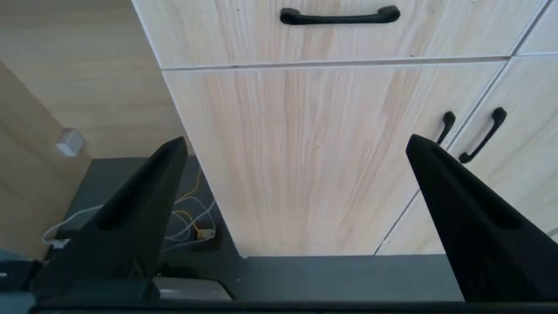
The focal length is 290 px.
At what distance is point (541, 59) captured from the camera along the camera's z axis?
15.14 inches

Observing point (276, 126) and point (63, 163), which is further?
point (63, 163)

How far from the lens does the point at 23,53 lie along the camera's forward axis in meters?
0.897

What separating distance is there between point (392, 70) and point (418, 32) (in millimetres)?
59

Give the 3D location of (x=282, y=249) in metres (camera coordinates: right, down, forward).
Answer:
(0.022, 0.309, 0.965)

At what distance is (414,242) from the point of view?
897mm

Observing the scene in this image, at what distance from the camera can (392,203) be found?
0.746 m

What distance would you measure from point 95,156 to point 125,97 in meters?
0.468

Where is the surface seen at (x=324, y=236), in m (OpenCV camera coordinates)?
(0.156, 0.256, 0.922)

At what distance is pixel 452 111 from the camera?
1.516 ft

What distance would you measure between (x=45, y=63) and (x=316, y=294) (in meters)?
1.167

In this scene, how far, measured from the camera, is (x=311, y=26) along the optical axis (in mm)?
343

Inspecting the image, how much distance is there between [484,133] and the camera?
1.619 feet

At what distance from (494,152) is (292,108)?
40.4 cm

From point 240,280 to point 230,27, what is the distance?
2.866 ft

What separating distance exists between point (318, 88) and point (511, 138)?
37.2 centimetres

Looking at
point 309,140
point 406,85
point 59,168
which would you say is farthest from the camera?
point 59,168

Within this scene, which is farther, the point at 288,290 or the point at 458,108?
the point at 288,290

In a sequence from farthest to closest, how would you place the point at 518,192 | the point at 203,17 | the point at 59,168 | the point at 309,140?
the point at 59,168 > the point at 518,192 > the point at 309,140 > the point at 203,17

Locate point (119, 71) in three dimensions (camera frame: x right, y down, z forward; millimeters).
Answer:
(-531, -294, 963)

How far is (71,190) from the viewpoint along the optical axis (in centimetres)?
123.3

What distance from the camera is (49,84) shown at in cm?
99.9

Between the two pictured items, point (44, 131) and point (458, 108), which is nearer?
point (458, 108)
